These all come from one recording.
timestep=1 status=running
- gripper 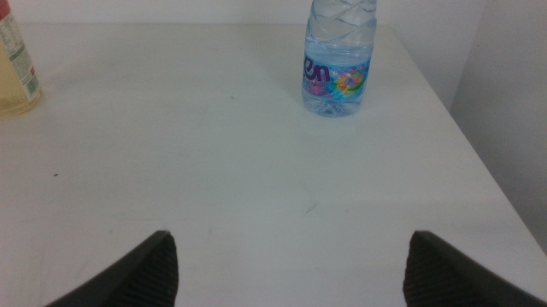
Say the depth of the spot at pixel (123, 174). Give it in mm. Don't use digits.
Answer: Three hundred twenty-nine millimetres.
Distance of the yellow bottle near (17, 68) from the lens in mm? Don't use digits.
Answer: Three hundred seventy-seven millimetres.
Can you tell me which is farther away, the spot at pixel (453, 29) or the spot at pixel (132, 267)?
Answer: The spot at pixel (453, 29).
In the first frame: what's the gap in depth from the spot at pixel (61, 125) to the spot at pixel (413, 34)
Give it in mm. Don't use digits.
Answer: Two hundred twenty-three millimetres.
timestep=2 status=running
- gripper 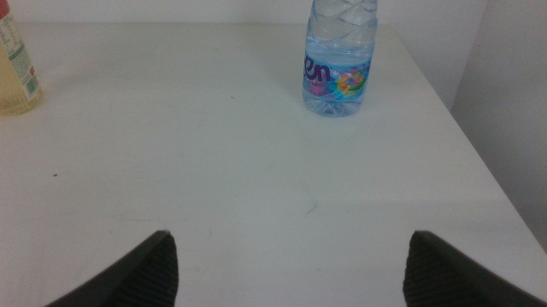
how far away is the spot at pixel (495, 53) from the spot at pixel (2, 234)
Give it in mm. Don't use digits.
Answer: Six hundred sixteen millimetres.
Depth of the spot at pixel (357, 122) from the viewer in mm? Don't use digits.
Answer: Three hundred ninety-three millimetres.
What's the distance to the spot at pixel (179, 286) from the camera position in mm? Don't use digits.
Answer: Two hundred forty-eight millimetres.
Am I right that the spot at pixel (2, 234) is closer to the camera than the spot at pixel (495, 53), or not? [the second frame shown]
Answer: Yes.
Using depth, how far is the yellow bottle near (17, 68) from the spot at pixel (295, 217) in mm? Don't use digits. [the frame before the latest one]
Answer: Three hundred eight millimetres.
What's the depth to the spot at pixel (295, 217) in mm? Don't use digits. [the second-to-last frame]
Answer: Two hundred ninety-five millimetres.
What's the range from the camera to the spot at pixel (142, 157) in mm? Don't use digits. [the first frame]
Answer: Three hundred forty-six millimetres.
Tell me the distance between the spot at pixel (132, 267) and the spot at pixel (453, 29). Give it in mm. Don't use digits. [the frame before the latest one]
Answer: Six hundred thirty-five millimetres.
